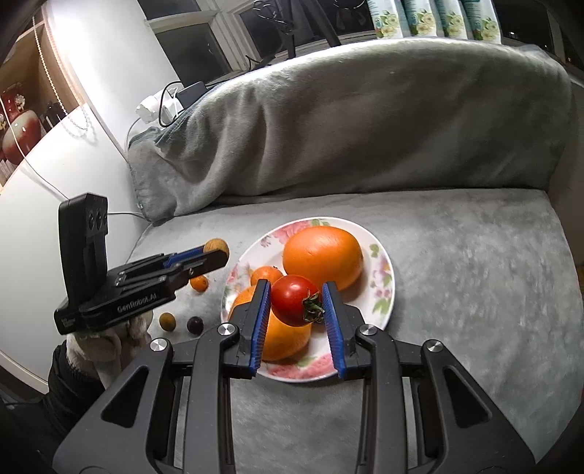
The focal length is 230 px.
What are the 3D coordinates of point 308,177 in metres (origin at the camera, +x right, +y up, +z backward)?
(0.021, 0.077, -0.316)

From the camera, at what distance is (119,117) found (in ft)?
1.296

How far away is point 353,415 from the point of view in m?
0.133

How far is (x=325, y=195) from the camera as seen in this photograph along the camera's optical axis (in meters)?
0.336

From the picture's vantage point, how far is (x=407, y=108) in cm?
19.8

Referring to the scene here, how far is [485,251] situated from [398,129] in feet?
0.557

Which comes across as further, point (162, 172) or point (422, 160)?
point (162, 172)

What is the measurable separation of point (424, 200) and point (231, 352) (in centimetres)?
27.8

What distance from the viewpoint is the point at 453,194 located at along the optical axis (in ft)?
0.786

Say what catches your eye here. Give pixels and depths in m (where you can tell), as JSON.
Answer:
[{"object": "red tomato", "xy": [294, 298], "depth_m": 0.117}, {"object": "small orange fruit", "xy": [200, 282]}]

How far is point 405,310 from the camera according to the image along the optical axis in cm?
18.2

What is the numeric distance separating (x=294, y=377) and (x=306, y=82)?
0.291 metres

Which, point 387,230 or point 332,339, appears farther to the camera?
point 387,230

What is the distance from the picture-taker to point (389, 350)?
6.7 centimetres

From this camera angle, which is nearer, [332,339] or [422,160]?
[332,339]

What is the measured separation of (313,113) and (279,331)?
0.232 metres

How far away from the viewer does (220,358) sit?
6.5cm

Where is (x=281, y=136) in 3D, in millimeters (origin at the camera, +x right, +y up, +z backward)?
(-15, 119, -270)
